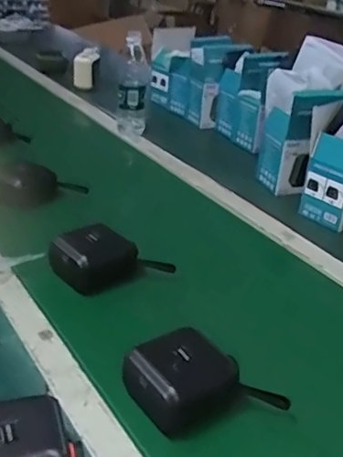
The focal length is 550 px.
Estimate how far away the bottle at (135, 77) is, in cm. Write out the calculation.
Opposite edges: (138, 31), (128, 136)
Physical size ≈ 23.9 cm
Size in pixels = √((138 − 128)² + (136 − 31)²) = 105 px
Distance = focal length × physical size ÷ size in pixels = 550 × 23.9 ÷ 105 = 125.2 cm
